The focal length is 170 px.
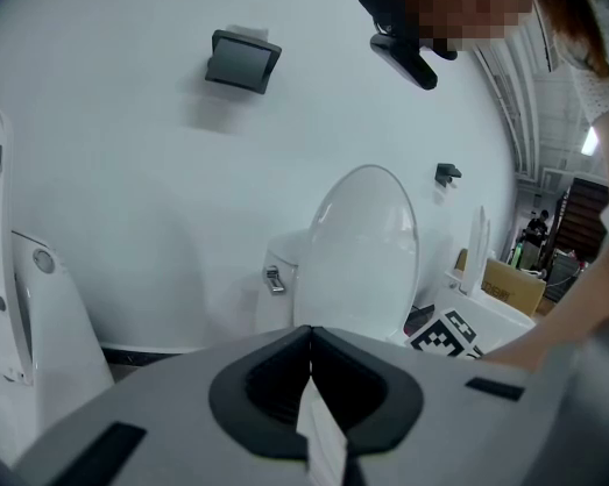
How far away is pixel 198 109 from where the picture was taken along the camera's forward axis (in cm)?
36.1

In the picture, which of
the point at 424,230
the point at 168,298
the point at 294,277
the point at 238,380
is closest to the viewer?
the point at 238,380

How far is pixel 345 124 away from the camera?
53.3 cm

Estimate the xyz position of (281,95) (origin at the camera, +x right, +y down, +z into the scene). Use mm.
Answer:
(-70, -438, 429)

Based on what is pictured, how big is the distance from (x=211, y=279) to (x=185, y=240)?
0.15 meters

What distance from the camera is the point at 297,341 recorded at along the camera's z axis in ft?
0.30

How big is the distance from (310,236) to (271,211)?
0.939ft

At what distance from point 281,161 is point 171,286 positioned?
519 millimetres

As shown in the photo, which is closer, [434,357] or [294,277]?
[434,357]

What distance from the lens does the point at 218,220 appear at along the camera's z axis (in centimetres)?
47.7

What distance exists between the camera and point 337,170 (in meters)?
0.57

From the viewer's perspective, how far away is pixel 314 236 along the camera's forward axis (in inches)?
11.22

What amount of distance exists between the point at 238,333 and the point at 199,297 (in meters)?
0.22

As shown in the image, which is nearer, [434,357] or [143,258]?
[434,357]

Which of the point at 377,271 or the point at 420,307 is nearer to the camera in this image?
the point at 377,271

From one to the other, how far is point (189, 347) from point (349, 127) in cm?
101.2

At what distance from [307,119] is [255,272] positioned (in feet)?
1.72

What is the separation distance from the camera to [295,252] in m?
0.32

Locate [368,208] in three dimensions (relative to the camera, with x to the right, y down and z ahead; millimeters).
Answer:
(129, -69, 338)

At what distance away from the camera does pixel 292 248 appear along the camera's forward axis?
1.094 ft

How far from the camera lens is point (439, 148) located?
776 mm

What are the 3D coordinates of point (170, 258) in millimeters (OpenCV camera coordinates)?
(-397, 47, 449)

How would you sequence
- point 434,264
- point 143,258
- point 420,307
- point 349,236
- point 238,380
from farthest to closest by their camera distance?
point 420,307 > point 434,264 > point 143,258 > point 349,236 > point 238,380
